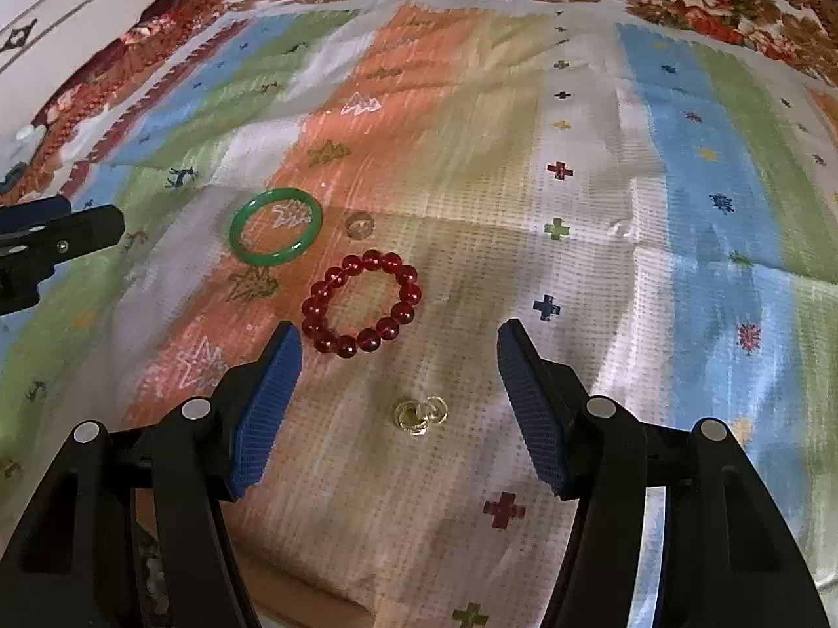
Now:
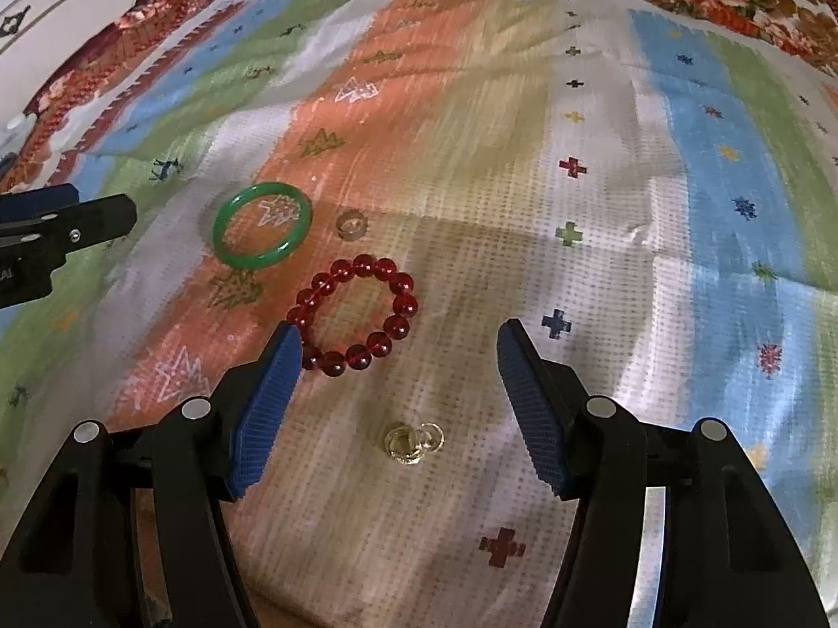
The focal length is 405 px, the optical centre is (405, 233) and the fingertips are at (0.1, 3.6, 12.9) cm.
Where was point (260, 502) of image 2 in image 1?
[278, 476]
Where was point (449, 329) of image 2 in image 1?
[450, 314]
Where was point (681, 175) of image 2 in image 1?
[660, 174]
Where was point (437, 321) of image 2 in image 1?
[439, 307]
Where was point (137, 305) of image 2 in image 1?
[157, 301]
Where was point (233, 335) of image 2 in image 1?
[251, 325]
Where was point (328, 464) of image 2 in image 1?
[342, 438]
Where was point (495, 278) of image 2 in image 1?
[490, 269]
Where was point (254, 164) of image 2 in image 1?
[266, 172]
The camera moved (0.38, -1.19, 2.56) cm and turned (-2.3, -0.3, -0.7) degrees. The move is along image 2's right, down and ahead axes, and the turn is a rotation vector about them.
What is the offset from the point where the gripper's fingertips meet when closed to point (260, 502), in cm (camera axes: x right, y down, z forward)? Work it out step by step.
Same point in image 1: (278, 476)
Lens distortion: too large to triangulate
Depth ≈ 15.5 cm
Right of the camera ≈ -7.0 cm
Down from the camera ≈ 13.0 cm
Offset = (right, down, depth) − fingertips = (-7.0, 13.0, 15.5) − (0.1, 3.6, 12.9) = (-7.1, 9.4, 2.6) cm
Between the fingers? no
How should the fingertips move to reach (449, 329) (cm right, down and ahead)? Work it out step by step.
Same point in image 1: (450, 314)
Lens distortion: small
Corrected for the turn = (450, 314) rotated by (2.3, 0.3, 0.7) degrees = (451, 298)
Shift in y = 298 − 329 = -31 px
Pixels from centre = 298 − 233 = 65 px
Depth = (focal length × move down − pixels from centre × move ahead) / shift = (405 × (-1.19) − 65 × 2.56) / (-31) = (-481.95 − 166.4) / (-31) = -648.35 / (-31) = 20.9 cm
Right of the camera = (x − centre x) × depth / focal length = (449 − 405) × 20.9 / 405 = 2.3 cm
Down from the camera = (y − centre y) × depth / focal length = (329 − 233) × 20.9 / 405 = 5.0 cm
Offset = (right, down, depth) − fingertips = (2.3, 5.0, 20.9) − (0.1, 3.6, 12.9) = (2.2, 1.4, 8.0) cm
Between the fingers? no
